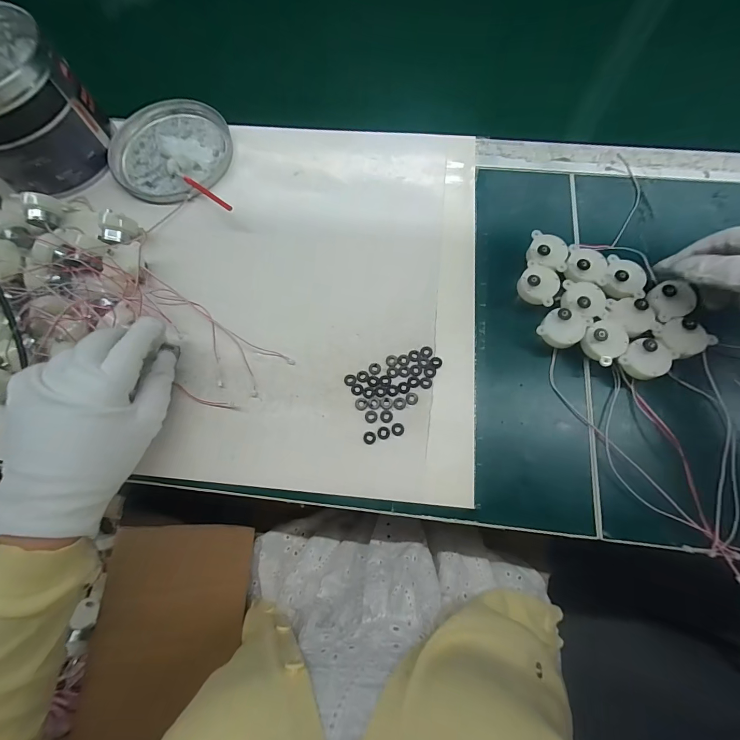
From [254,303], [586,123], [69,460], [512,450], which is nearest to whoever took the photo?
[69,460]

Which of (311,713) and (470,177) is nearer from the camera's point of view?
(311,713)

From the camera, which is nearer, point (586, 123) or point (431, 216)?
point (431, 216)

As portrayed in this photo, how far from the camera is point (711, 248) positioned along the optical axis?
27.1cm

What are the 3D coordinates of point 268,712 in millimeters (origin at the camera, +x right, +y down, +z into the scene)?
(-58, 196, 207)

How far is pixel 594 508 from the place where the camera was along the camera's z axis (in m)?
0.280

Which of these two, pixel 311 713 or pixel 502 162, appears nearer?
pixel 311 713

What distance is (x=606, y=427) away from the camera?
0.970 ft

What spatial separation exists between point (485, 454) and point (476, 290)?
150mm

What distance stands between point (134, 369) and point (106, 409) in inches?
1.36

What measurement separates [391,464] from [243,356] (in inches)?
6.37

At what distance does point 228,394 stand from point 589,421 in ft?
1.005

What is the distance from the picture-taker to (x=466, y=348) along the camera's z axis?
319 millimetres

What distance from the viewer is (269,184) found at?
377 mm

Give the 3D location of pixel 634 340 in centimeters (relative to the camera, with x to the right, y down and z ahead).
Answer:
(21.4, -2.4, 29.2)

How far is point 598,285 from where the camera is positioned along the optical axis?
0.308 m

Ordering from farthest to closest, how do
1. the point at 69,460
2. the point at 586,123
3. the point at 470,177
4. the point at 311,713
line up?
the point at 586,123 → the point at 470,177 → the point at 69,460 → the point at 311,713

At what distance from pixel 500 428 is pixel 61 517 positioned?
1.034 ft

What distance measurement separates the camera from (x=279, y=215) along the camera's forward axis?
14.42 inches

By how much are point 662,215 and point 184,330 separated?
47.1cm

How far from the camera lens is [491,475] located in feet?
0.950

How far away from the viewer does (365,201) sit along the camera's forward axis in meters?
0.369

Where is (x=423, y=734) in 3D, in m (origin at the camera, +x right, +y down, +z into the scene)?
(0.028, 0.194, 0.194)
